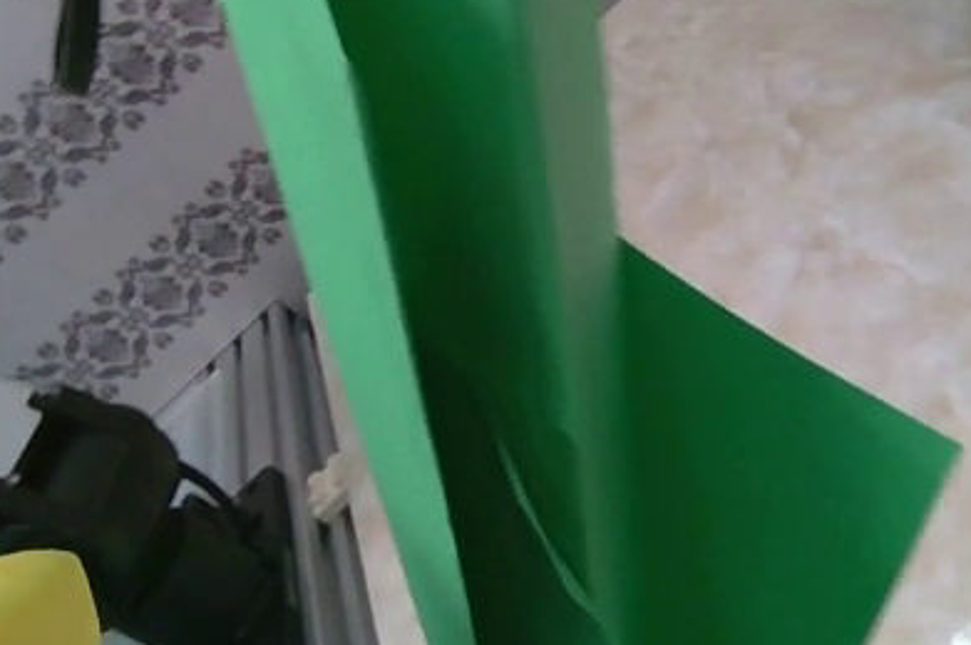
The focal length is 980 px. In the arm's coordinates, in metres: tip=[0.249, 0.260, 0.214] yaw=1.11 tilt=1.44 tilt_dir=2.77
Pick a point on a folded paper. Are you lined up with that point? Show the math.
Folded paper: pixel (492, 249)
Where the gripper would land if lowered vertically: (574, 599)
Gap right in the picture: about 0.012 m (measured in the arm's xy plane; from this camera angle, the point appears left of the landing spot)
Gap up in the picture: about 0.014 m
Picture right, in the arm's axes = (cos(yaw), sin(yaw)) = (cos(1.11), sin(1.11)) = (0.445, 0.896)
Picture up, in the arm's axes = (-sin(yaw), cos(yaw)) = (-0.896, 0.445)
Move = gap right * picture right + gap up * picture up = 0.012 * (0.445, 0.896) + 0.014 * (-0.896, 0.445) = (-0.007, 0.017) m
New position = tip + move = (0.249, 0.260) + (-0.007, 0.017) = (0.242, 0.277) m
Length of the move = sqrt((-0.007)^2 + 0.017^2) = 0.018 m
Lined up (within 0.02 m)? 0.018 < 0.02, so yes
